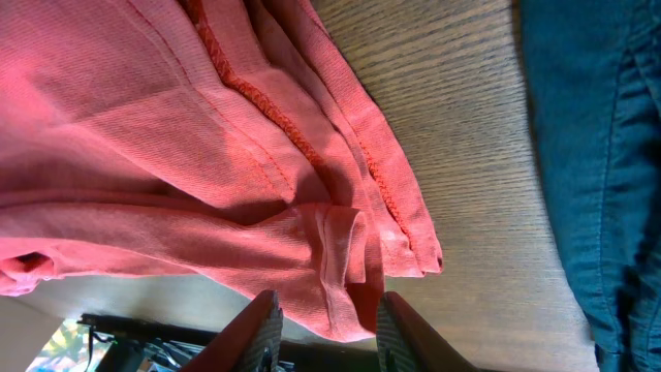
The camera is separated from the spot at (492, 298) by 0.186 metres.
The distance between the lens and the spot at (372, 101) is 0.106 metres.
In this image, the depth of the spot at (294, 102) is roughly 0.100 metres.
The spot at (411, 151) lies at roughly 0.122 metres from the camera.
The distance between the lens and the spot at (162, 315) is 0.493 metres.
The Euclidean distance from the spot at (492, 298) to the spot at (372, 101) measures 0.142 metres.
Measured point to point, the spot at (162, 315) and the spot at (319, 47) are 0.521 metres apart.
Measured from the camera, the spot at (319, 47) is 0.095 metres away.
